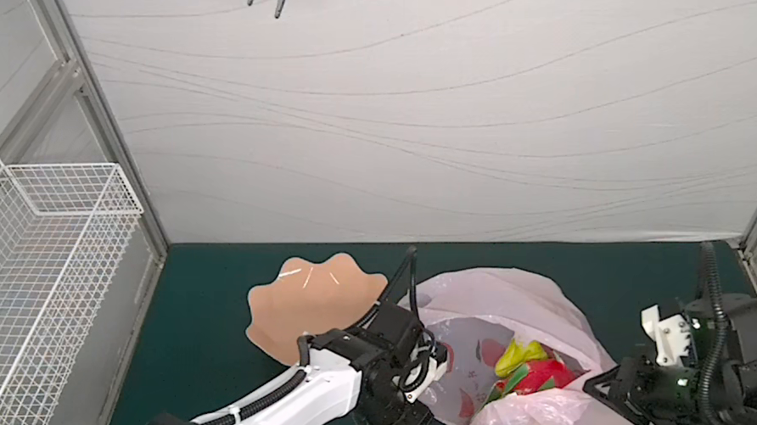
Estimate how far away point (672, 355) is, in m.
0.679
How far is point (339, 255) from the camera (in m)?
1.146
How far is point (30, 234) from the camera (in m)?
0.803
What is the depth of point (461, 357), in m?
1.017
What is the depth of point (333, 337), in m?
0.672
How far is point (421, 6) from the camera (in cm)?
91.6
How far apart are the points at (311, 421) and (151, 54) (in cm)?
70.4
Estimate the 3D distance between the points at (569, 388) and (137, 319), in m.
0.840
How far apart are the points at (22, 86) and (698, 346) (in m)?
0.933
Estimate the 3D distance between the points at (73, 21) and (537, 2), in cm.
68.8
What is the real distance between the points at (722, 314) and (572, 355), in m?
0.234
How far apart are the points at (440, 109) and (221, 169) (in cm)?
41.4
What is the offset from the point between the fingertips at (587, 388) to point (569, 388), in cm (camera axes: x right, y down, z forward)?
-1.9, 0.2, 1.0
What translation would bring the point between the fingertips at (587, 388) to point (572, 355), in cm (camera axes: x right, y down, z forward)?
-1.4, -3.8, 2.0
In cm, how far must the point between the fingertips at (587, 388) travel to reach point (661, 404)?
12.0
